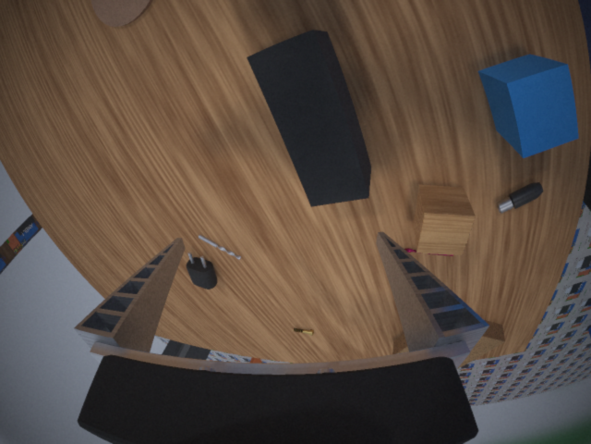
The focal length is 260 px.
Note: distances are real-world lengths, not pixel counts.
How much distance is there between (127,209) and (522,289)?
50.7cm

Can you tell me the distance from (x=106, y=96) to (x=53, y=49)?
0.13 meters

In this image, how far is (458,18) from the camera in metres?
0.10

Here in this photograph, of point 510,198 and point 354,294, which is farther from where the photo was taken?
point 354,294

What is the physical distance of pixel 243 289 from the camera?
13.65 inches

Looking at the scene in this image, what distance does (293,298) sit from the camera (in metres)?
0.33

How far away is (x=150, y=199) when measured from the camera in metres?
0.28

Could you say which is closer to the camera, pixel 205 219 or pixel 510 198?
pixel 510 198

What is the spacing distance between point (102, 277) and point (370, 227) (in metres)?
0.69

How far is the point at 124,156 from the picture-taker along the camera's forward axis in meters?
0.25

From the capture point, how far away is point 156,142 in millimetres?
226

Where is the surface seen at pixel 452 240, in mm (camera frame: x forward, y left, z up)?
(161, -110, -13)

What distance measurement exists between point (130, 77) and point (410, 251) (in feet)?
1.00

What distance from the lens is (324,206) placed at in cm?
22.1

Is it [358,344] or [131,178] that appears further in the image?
[358,344]

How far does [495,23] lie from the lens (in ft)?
0.30

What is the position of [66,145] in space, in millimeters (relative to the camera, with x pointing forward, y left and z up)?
(272, 340, 113)
